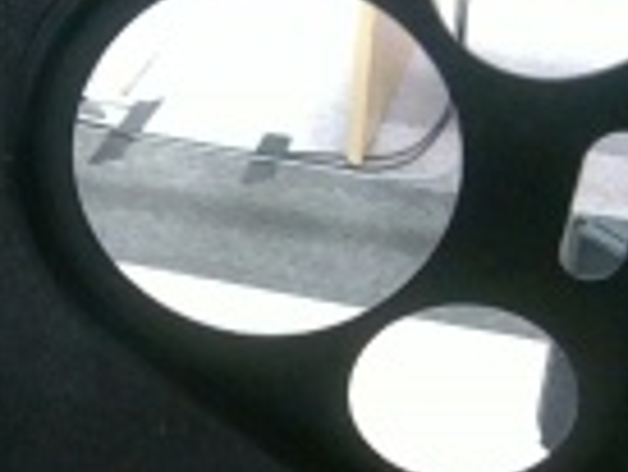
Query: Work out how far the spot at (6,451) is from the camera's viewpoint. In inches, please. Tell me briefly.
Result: In this image, the depth of the spot at (6,451) is roughly 2.9 inches.
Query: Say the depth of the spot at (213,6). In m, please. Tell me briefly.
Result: The distance from the camera to the spot at (213,6) is 2.075 metres.
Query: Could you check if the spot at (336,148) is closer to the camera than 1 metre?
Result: no
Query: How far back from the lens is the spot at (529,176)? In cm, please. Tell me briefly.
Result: In camera coordinates, the spot at (529,176) has a depth of 7.2 centimetres.
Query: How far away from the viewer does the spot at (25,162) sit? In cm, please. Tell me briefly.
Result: The z-distance from the camera to the spot at (25,162) is 6.7 centimetres.
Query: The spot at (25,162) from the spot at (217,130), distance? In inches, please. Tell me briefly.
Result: The distance from the spot at (25,162) to the spot at (217,130) is 65.3 inches.
